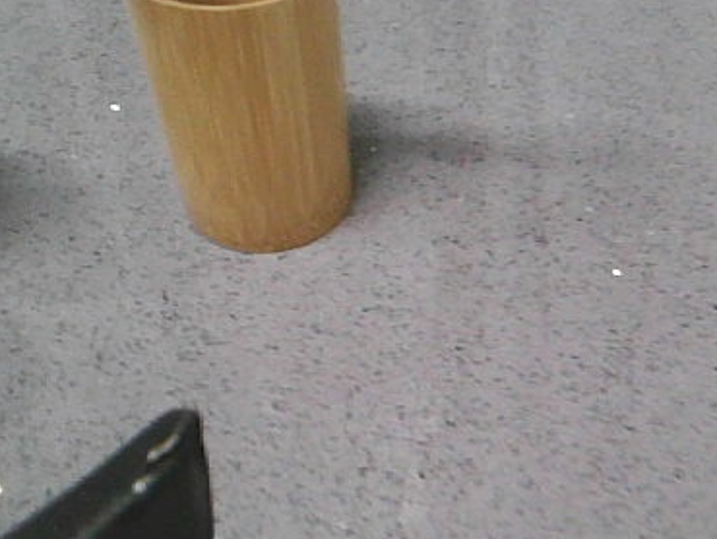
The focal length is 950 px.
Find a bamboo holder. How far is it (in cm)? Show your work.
Position in the image: (241, 51)
Edges: (159, 104), (340, 50)
Span in the image = √((340 - 159)² + (104 - 50)²) = 189 px
Real span ≈ 7.5 cm
Depth = focal length · real span / span in the image = 950 · 7.5 / 189 = 37.7 cm
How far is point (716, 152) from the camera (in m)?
0.501
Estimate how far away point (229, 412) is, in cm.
37.4
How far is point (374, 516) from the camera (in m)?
0.344
